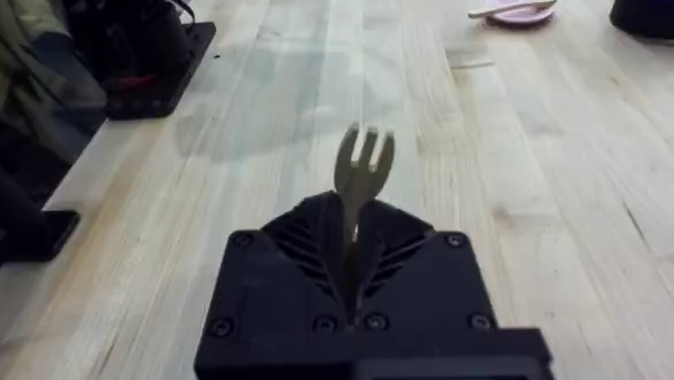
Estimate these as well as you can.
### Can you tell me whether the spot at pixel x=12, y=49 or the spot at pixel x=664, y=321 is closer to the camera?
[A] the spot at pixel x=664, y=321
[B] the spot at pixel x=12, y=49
A

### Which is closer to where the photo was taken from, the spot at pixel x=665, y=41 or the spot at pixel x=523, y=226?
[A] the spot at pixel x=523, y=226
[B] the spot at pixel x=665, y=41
A

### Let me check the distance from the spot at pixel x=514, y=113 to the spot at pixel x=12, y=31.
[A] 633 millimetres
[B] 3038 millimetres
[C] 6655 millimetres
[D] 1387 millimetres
D

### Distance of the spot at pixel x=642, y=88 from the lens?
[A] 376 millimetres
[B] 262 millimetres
A

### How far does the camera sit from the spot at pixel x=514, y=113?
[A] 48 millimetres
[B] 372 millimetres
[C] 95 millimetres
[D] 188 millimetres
B

